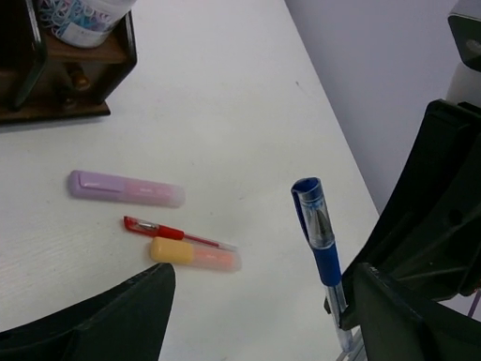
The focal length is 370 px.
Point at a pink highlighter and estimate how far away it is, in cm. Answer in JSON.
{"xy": [85, 185], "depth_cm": 32.1}
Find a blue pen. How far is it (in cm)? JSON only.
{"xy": [307, 191], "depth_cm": 13.0}
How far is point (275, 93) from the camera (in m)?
0.64
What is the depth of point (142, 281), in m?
0.12
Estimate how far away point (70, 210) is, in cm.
32.0
